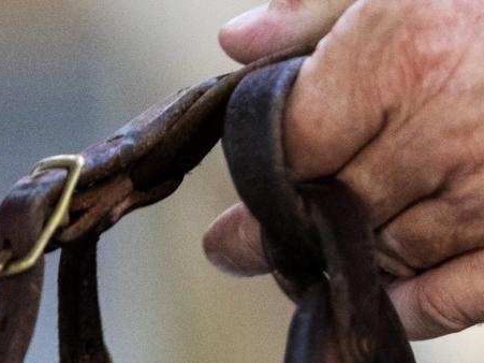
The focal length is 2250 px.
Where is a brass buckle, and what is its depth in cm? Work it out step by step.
Location: (53, 224)
Endpoints: (4, 280), (79, 154)
Span in the image = √((79 − 4)² + (280 − 154)²) = 147 px
True span ≈ 3.5 cm
Distance from the camera = focal length × true span / span in the image = 2250 × 3.5 / 147 = 53.6 cm
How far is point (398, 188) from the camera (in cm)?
55.0
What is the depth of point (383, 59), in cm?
53.0
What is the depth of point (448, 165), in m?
0.543
